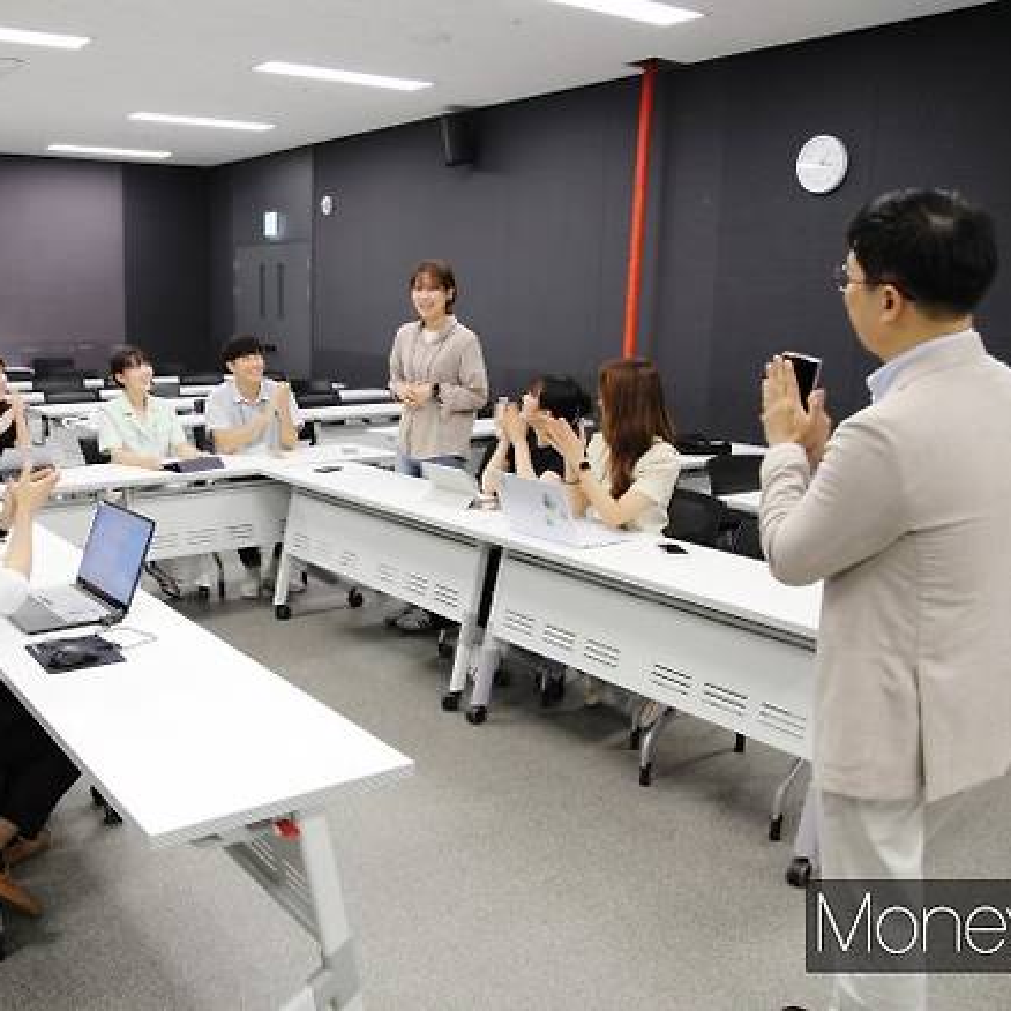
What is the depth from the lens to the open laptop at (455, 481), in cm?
430.9
